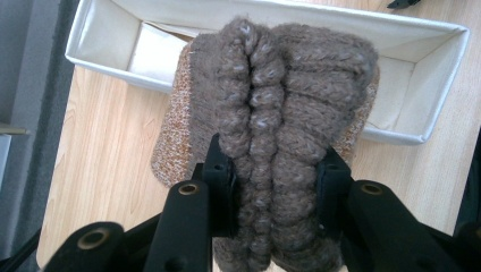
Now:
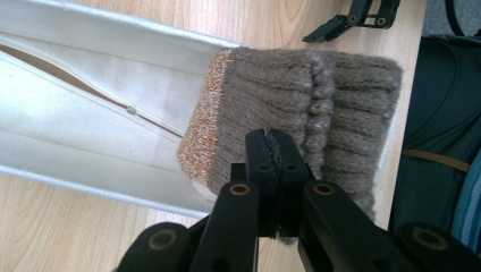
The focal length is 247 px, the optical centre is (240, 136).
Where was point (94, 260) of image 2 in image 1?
hidden
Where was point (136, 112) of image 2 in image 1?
hidden
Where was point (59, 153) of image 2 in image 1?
hidden
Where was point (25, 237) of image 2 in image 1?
hidden
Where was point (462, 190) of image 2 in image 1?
out of view
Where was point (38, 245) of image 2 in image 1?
hidden
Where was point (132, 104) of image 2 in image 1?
hidden
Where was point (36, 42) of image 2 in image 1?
[191, 27]
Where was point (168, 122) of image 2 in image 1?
hidden
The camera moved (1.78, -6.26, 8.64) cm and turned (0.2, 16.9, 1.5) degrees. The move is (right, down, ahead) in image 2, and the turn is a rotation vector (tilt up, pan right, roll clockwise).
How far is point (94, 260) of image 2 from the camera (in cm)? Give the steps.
Same point in image 1: hidden, so can't triangulate
Estimated depth ≈ 24.4 cm
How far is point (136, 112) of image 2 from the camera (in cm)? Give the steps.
Same point in image 1: hidden, so can't triangulate
Estimated depth ≈ 23.5 cm
